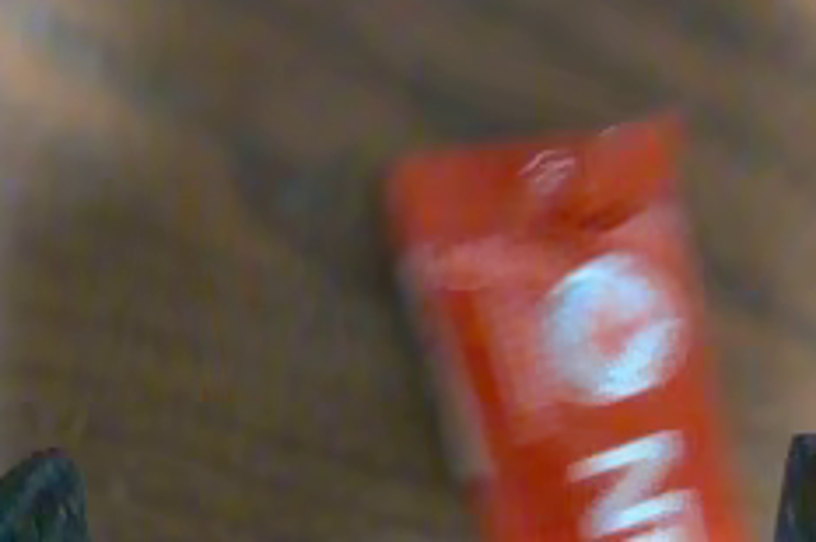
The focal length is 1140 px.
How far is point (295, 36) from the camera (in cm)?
12.9
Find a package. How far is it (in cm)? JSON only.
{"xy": [537, 222], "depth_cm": 12.9}
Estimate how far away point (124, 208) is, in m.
0.122
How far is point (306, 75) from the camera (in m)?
0.129
